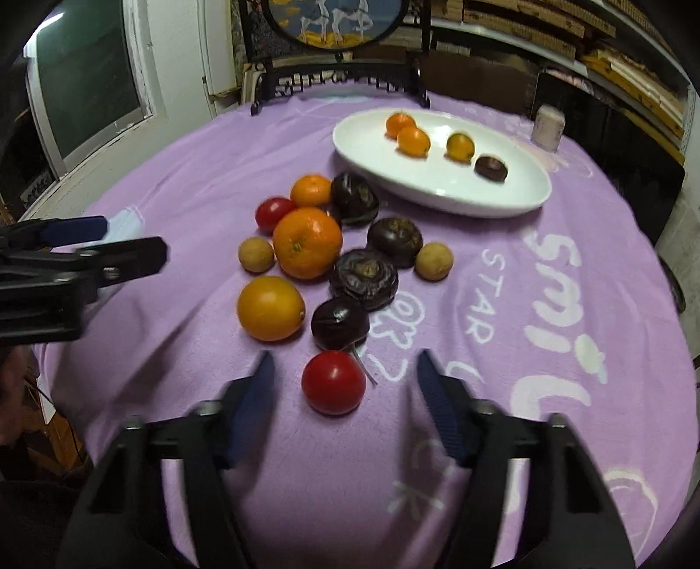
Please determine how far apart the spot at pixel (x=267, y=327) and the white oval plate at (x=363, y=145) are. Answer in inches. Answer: Taking depth into account, the spot at pixel (x=267, y=327) and the white oval plate at (x=363, y=145) are 10.1 in apart.
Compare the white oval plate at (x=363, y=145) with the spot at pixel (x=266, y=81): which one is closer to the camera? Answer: Checking the white oval plate at (x=363, y=145) against the spot at pixel (x=266, y=81), the one with less depth is the white oval plate at (x=363, y=145).
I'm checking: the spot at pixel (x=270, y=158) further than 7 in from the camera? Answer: Yep
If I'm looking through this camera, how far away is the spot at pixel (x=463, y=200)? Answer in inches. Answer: The camera is separated from the spot at pixel (x=463, y=200) by 7.1 in.
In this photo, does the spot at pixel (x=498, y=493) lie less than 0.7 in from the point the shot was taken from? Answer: Nope
